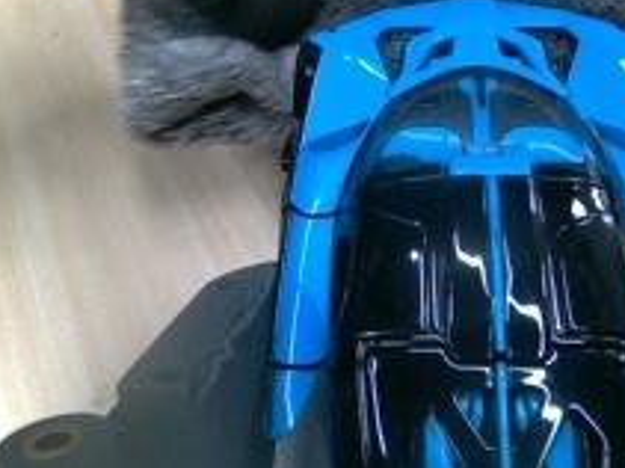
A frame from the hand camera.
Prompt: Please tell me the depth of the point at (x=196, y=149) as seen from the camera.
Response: 21.0 centimetres

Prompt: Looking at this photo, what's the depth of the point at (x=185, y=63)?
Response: 15.4 centimetres

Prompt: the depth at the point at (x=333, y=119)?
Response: 9.8 centimetres

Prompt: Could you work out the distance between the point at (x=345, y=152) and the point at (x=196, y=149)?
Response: 12.3 centimetres

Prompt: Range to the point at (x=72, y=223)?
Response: 20.3 centimetres

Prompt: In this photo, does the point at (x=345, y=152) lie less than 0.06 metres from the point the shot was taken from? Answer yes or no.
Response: no

